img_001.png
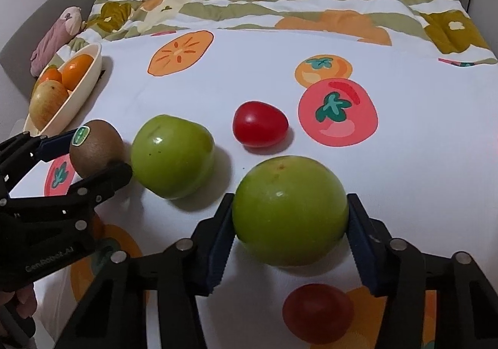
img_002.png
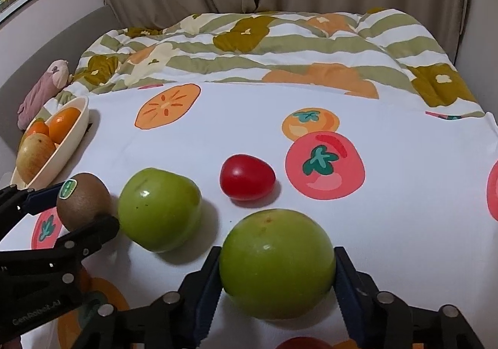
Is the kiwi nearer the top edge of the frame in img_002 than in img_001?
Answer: No.
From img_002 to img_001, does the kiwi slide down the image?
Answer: No.
